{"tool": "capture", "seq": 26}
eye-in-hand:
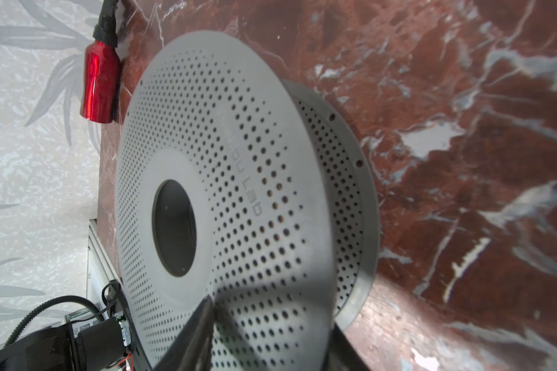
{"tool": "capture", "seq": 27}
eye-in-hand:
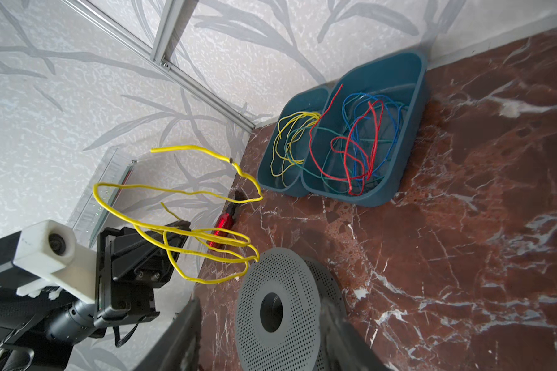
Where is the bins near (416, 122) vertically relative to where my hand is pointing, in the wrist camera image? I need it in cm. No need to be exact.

up by 3 cm

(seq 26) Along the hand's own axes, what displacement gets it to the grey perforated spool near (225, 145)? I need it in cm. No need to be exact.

left by 1 cm; up by 6 cm; forward by 2 cm

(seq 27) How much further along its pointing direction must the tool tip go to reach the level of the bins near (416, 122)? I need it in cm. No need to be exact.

26 cm

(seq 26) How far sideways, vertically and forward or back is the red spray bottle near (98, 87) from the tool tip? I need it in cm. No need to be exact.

left by 26 cm; up by 7 cm; forward by 32 cm

